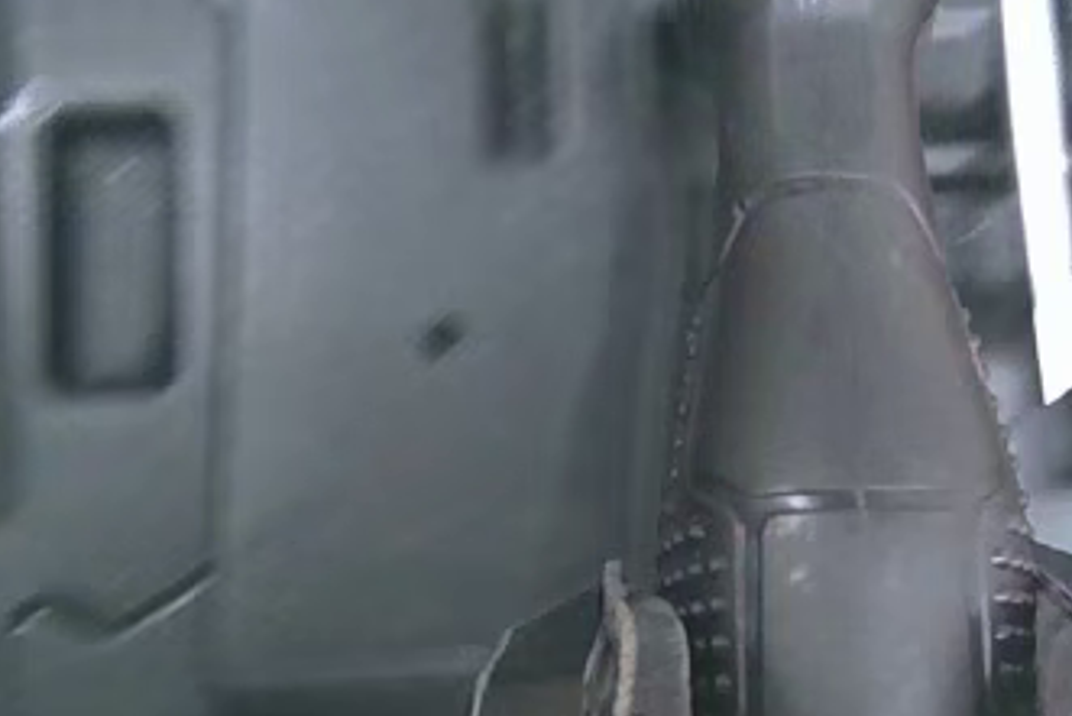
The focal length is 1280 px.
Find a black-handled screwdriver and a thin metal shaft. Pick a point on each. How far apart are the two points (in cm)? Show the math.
Black-handled screwdriver: at (846, 497), depth ≈ 8.4 cm
Thin metal shaft: at (1041, 147), depth ≈ 13.3 cm
Gap in the image plane ≈ 4.4 cm
Depth gap = 13.3 - 8.4 = 4.9 cm
Straight-line distance = √(gap in the image plane² + depth gap²) = √(4.4² + 4.9²) = 6.6 cm
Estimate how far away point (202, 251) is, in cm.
12.8
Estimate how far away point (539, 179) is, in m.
0.124
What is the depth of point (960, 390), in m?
0.089
